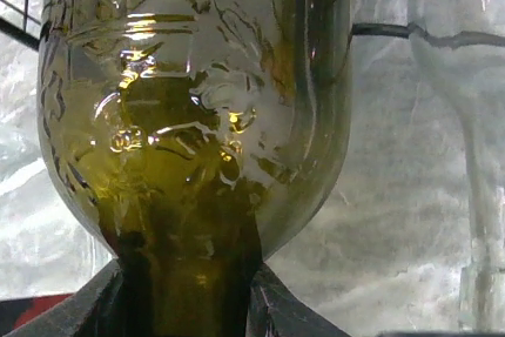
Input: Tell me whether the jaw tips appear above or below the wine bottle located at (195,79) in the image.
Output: The jaw tips appear below the wine bottle located at (195,79) in the image.
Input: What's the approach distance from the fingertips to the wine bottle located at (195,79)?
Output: That'd be 0.5 cm.
